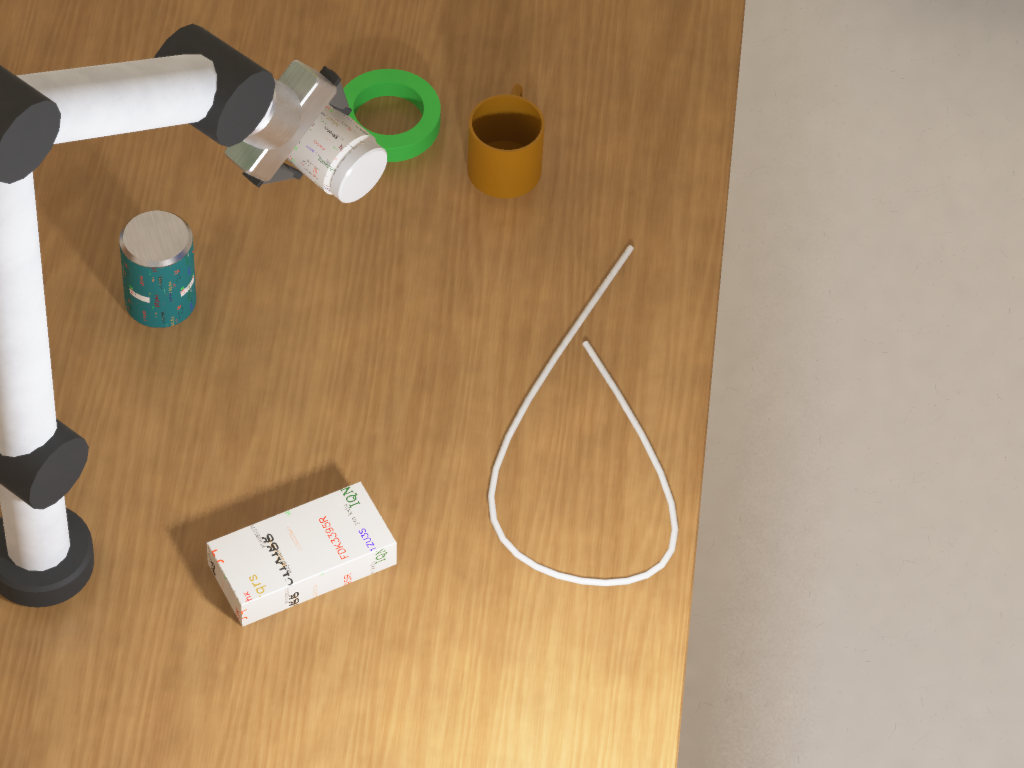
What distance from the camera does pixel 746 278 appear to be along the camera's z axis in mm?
4774

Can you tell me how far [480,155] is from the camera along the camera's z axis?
3.74 meters

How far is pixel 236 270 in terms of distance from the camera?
12.170ft

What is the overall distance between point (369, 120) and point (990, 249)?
1272mm

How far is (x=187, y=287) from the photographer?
362.8 centimetres

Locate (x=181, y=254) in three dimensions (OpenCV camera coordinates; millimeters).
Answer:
(-333, -131, 3582)

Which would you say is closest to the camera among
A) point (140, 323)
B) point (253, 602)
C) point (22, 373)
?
point (22, 373)

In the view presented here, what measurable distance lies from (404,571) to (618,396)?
0.994 feet

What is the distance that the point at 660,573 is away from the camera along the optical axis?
3.50m

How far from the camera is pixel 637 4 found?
3950mm

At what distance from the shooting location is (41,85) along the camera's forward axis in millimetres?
2976

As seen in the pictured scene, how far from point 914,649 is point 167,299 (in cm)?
125.3

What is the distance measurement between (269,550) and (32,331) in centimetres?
41.9

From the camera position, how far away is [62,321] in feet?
12.02

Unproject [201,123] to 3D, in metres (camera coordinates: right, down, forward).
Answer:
(-0.280, -0.235, 3.207)

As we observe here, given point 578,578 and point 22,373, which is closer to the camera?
point 22,373

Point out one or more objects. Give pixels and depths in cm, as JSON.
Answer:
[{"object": "box", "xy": [301, 553], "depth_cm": 345.7}, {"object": "mug", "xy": [505, 145], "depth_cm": 381.7}]

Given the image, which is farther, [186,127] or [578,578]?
[186,127]
